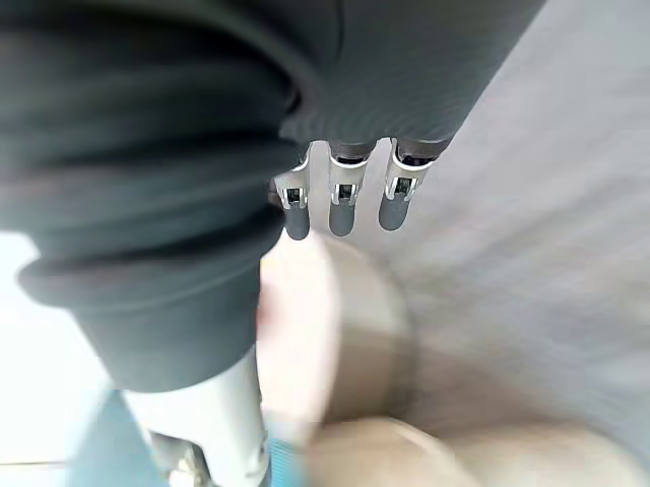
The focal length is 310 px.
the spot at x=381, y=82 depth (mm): 66
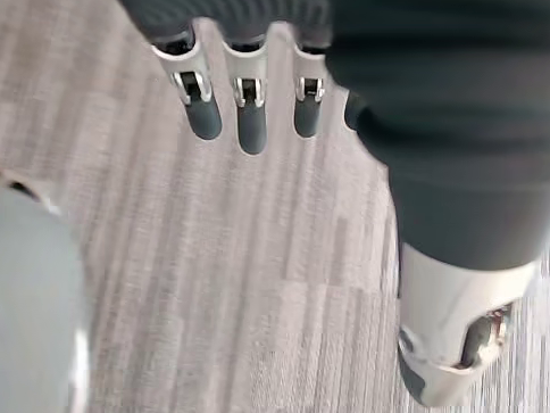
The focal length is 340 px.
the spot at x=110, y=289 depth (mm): 601
